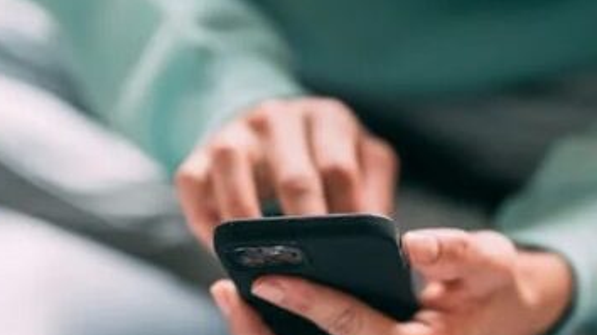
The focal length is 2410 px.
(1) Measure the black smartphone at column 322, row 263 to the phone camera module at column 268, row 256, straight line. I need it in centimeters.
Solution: approximately 2.0 cm
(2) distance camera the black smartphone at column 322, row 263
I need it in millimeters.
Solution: approximately 898 mm
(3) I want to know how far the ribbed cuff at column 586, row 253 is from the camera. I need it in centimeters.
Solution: approximately 101.1 cm
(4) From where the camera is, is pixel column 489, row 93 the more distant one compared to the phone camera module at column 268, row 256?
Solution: yes
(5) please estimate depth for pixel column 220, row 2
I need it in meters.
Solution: approximately 1.131 m
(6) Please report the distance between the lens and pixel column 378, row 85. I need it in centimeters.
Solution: approximately 120.9 cm
